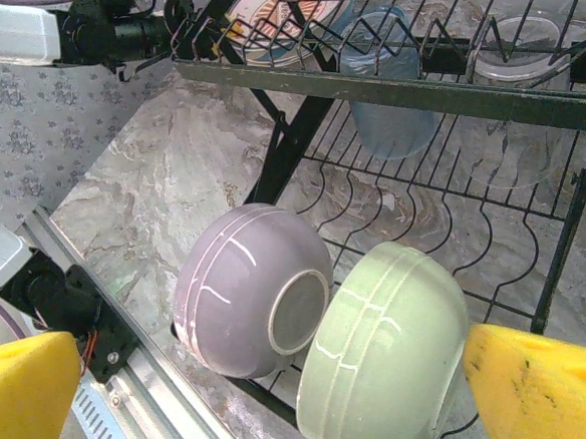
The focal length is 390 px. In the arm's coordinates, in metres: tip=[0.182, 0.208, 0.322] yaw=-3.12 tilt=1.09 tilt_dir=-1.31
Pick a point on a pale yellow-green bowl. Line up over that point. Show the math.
Pale yellow-green bowl: at (381, 378)
Where the gripper would land: (395, 408)
Gap right in the picture ≈ -0.003 m
Gap up in the picture ≈ 0.014 m
Picture right, in the arm's axes = (cos(yaw), sin(yaw)) = (cos(-3.12), sin(-3.12)) = (-1.000, -0.022)
Picture up, in the arm's axes = (-sin(yaw), cos(yaw)) = (0.022, -1.000)
Move = gap right * picture right + gap up * picture up = -0.003 * (-1.000, -0.022) + 0.014 * (0.022, -1.000) = (0.003, -0.014) m
Goal = tip + move = (0.182, 0.208) + (0.003, -0.014) = (0.185, 0.194) m
Length of the move = sqrt(0.003^2 + (-0.014)^2) = 0.014 m
Lined up to begin with (within 0.02 m)? 0.014 < 0.02, so yes
